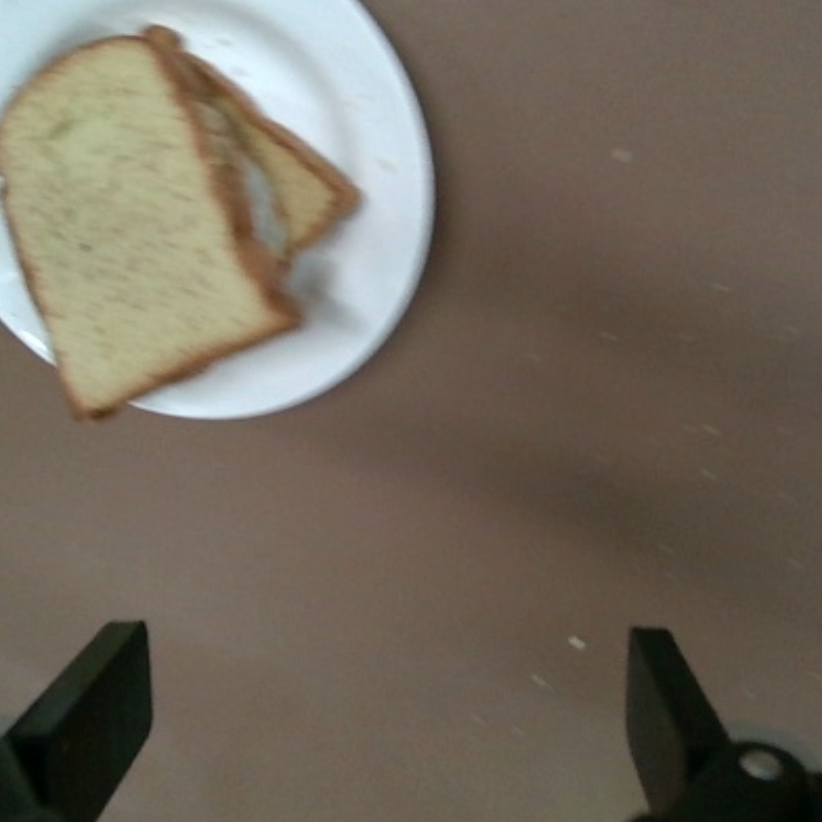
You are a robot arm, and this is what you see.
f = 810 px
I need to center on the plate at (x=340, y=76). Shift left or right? Looks like left.
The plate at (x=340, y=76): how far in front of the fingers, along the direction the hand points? The plate at (x=340, y=76) is 0.194 metres ahead.
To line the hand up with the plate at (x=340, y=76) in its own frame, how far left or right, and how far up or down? Move 0.033 metres left and 0.153 metres up.
